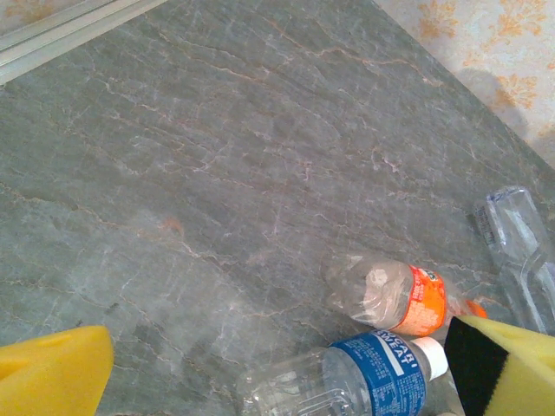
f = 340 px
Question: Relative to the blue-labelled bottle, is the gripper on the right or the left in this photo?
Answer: Left

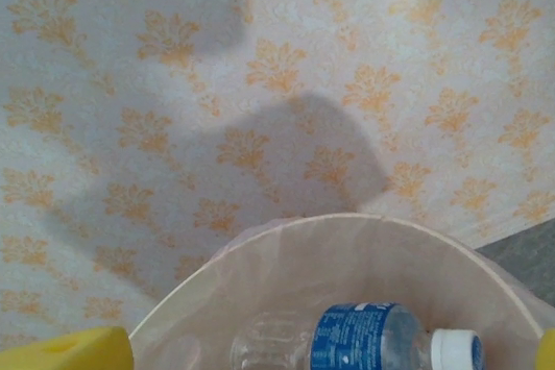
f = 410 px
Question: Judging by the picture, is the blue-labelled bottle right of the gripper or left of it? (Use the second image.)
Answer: Right

